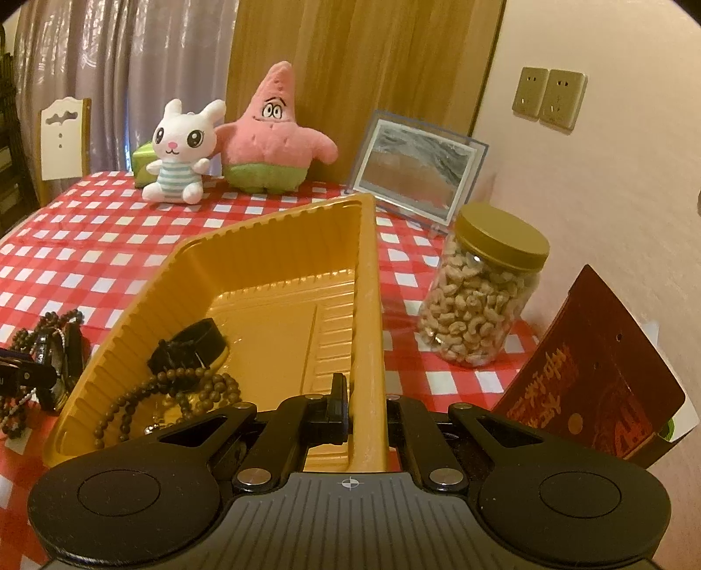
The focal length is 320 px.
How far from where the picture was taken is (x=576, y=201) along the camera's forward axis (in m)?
0.306

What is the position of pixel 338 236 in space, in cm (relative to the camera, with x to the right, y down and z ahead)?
(-1.0, -5.6, 26.9)

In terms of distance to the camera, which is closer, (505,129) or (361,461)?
(361,461)

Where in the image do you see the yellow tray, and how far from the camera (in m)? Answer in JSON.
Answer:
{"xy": [368, 307], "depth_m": 0.140}

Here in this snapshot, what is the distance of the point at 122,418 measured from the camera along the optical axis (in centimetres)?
16.4

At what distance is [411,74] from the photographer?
0.503 metres

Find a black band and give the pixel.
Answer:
(193,347)

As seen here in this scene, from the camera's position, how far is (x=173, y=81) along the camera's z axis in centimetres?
107.0

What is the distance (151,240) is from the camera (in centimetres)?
39.1

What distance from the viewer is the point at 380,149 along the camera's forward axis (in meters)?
0.531

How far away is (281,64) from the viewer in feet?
1.447

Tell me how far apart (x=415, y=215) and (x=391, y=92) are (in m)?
0.252

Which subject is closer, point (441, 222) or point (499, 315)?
point (499, 315)

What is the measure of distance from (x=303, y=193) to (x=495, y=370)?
17.52 inches

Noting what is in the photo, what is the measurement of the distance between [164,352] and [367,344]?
6.00 inches

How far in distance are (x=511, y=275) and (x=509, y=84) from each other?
0.426 m

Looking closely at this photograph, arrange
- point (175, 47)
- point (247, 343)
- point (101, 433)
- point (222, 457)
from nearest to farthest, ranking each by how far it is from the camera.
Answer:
point (222, 457), point (101, 433), point (247, 343), point (175, 47)

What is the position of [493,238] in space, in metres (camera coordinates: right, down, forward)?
(0.112, -0.051, 0.237)

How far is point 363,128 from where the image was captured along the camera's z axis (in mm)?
572
